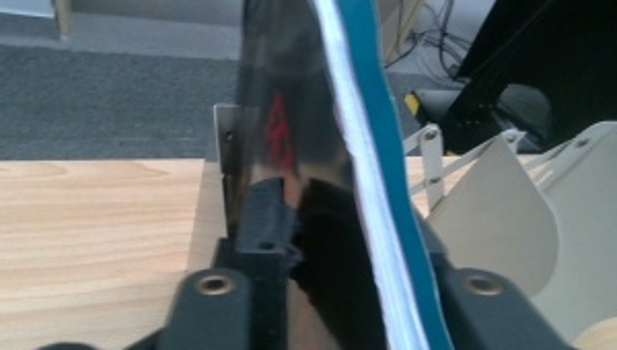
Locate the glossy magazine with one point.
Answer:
[301,66]

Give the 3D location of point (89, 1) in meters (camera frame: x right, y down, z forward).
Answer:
(-0.780, -0.618, 1.542)

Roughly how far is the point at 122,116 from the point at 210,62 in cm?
39.3

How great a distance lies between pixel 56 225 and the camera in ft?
1.089

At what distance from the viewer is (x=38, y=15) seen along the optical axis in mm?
1319

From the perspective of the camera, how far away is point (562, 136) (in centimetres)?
158.5

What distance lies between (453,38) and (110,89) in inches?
56.83

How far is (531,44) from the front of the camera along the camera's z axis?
1.433 metres

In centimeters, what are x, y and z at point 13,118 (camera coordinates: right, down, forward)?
(-79.3, -15.2, 113.9)

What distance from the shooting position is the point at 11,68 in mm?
1244

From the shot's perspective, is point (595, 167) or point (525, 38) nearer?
point (595, 167)

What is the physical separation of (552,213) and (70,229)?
0.338 metres

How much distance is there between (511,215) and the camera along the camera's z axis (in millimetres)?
311

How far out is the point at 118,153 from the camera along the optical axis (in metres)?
1.171

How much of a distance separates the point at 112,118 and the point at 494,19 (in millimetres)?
1205

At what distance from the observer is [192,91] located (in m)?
1.404

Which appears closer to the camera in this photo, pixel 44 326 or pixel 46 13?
pixel 44 326

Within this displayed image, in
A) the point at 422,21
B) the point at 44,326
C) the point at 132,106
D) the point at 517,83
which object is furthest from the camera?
the point at 422,21
